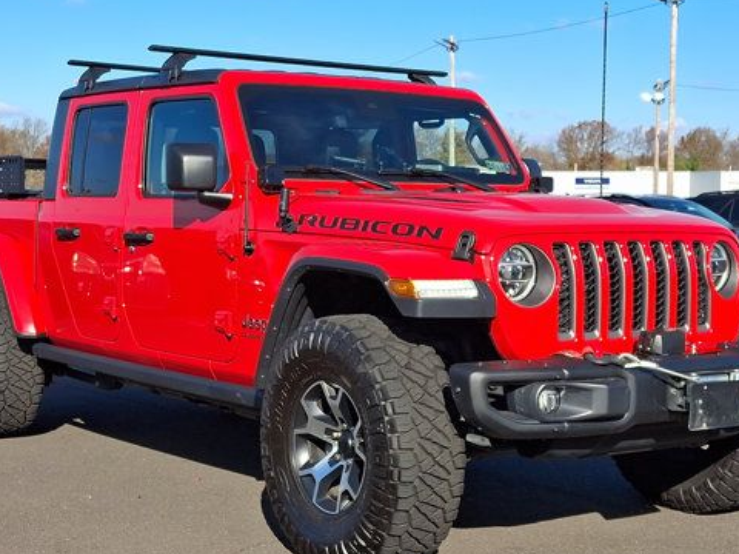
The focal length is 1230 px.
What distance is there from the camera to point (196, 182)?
17.4ft

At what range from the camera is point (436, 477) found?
439 centimetres

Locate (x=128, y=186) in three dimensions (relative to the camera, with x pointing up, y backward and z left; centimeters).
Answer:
(45, -618, 121)

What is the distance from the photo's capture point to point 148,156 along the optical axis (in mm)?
6138

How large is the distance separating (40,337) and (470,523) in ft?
9.46

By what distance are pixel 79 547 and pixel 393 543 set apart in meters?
1.47

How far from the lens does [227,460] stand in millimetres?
6767

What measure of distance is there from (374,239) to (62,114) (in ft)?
9.46

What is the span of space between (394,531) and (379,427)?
0.38 meters

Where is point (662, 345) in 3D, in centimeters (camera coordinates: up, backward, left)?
(-26, -469, -112)

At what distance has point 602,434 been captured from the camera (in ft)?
14.4

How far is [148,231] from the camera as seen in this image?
5927 mm

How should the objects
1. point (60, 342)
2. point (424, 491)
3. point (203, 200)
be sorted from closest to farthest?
point (424, 491) → point (203, 200) → point (60, 342)

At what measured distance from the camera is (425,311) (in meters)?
4.30

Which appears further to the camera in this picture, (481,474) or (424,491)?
(481,474)

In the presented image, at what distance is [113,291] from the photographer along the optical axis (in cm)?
626

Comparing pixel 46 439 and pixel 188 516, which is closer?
pixel 188 516

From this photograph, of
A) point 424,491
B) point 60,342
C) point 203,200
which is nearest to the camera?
point 424,491

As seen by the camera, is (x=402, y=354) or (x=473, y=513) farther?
(x=473, y=513)

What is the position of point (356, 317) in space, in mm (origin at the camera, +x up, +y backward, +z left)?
(-157, -4736, 50)

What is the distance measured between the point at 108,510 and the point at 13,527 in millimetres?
465

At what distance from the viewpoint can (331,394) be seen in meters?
4.76

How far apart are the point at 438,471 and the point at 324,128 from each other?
2095 mm
